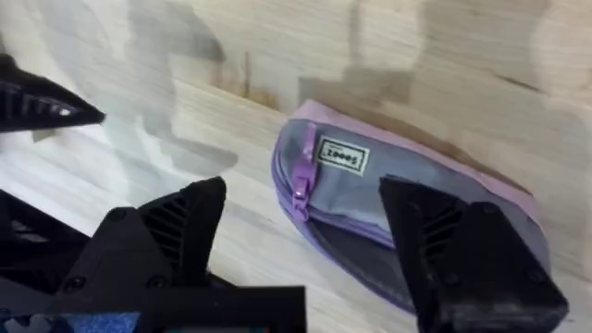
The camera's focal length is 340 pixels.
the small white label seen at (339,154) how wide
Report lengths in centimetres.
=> 2
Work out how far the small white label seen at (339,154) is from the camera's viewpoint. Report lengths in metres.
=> 0.26
